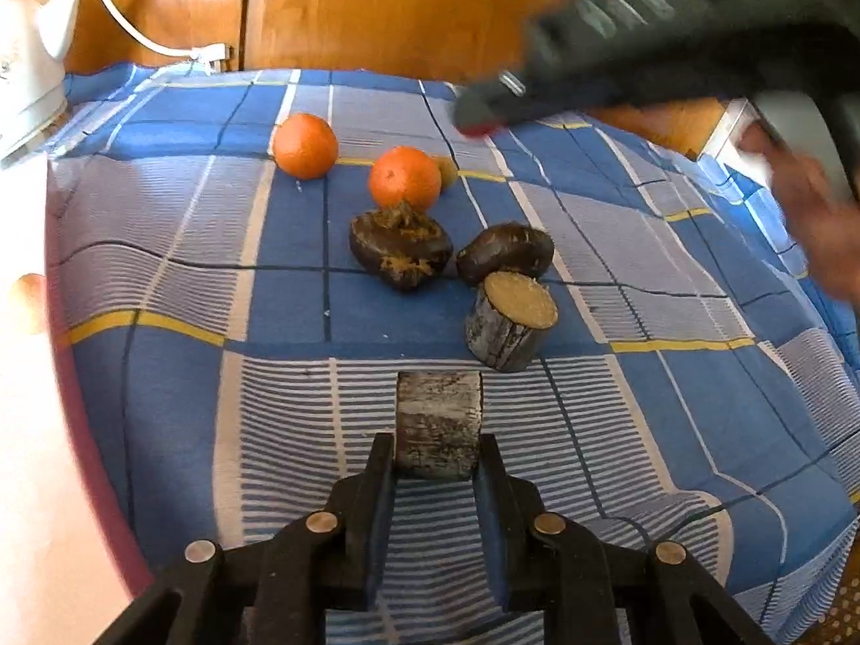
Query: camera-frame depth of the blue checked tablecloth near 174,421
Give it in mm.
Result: Approximately 102 millimetres.
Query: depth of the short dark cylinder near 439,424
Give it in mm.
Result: Approximately 104 millimetres.
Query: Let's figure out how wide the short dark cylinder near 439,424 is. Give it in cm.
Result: About 2.3 centimetres.
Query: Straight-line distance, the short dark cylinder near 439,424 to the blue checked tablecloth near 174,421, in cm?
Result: Approximately 8.0 centimetres.
